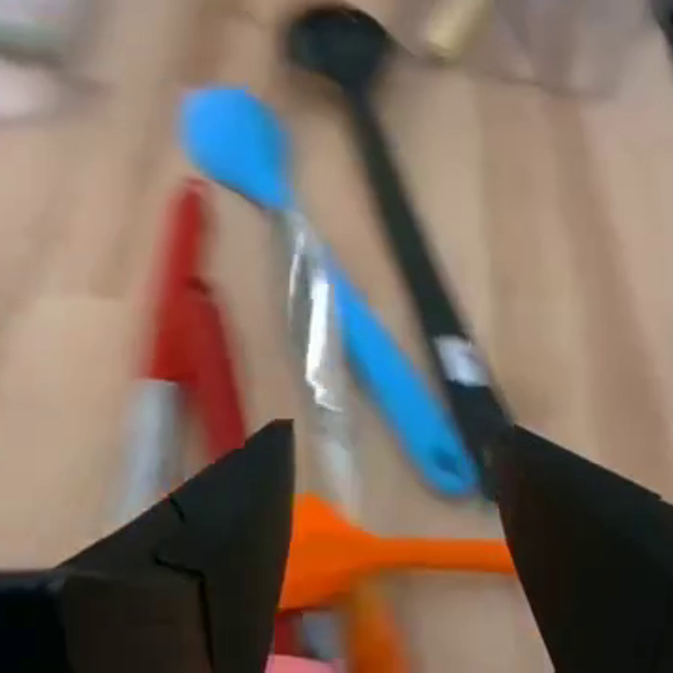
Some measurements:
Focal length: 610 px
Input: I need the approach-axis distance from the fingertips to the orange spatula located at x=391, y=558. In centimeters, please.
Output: The orange spatula located at x=391, y=558: 8.0 centimeters.
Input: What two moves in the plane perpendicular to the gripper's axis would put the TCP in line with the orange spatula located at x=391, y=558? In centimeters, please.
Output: Go 0.8 centimeters right and 9.1 centimeters down.
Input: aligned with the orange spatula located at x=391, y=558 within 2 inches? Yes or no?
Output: no
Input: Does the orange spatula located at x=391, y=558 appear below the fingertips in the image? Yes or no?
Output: Yes.
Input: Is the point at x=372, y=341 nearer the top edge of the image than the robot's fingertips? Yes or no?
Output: Yes.
